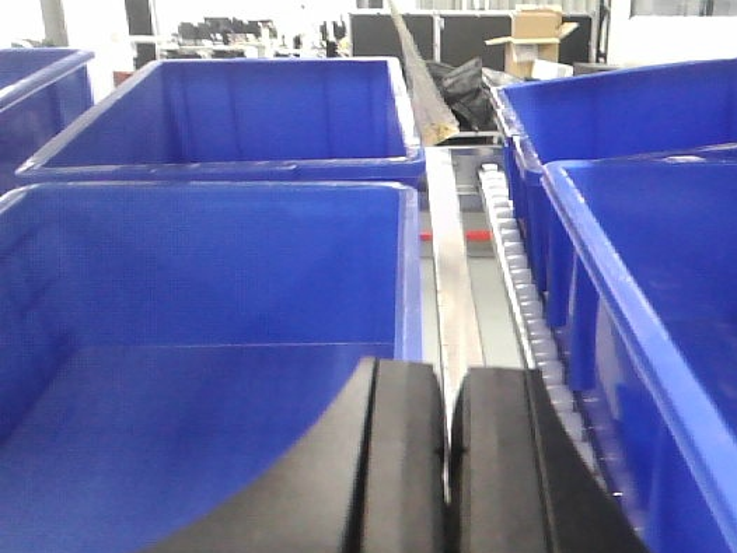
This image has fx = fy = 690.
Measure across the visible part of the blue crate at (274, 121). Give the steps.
Actual size ≈ 35.5 cm
Edges: (77, 121), (414, 122)
Size in the image = √((414 - 77)² + (122 - 121)²) = 337 px
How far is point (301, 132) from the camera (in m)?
1.049
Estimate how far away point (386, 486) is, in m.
0.087
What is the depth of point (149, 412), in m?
0.559
